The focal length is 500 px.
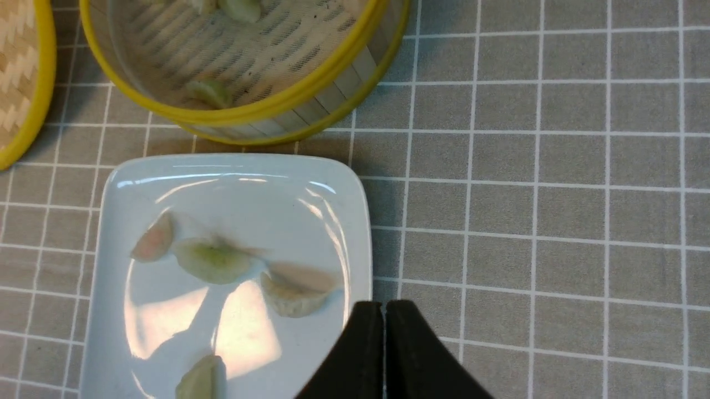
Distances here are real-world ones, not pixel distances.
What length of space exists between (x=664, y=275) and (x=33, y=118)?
528 millimetres

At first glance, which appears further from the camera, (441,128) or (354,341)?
(441,128)

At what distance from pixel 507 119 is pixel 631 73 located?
0.303 feet

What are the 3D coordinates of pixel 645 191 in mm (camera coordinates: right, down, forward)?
(196, -12, 354)

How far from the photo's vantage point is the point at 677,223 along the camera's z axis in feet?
1.14

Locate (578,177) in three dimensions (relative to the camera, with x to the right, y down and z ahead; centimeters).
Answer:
(15.4, -2.3, 36.6)

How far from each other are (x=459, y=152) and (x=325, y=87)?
0.11 m

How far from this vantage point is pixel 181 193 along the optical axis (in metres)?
0.43

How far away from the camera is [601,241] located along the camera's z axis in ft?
1.16

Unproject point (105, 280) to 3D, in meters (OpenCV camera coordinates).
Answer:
(-0.220, 0.061, 0.429)

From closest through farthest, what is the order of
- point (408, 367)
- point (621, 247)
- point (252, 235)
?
1. point (408, 367)
2. point (621, 247)
3. point (252, 235)

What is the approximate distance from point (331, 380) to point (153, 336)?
0.39 m

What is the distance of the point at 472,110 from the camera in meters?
0.39

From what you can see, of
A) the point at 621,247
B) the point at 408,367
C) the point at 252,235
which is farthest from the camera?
the point at 252,235

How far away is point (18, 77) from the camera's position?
1.562 ft

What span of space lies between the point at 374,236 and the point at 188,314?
0.17 m

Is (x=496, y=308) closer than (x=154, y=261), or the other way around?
(x=496, y=308)

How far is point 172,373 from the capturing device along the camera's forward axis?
0.41 meters

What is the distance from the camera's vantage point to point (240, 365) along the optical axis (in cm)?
39.5

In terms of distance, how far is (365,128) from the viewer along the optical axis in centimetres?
41.0

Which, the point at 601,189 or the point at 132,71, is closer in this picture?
the point at 601,189

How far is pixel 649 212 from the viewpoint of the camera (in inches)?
13.83

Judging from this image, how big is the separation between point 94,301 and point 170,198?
105 mm
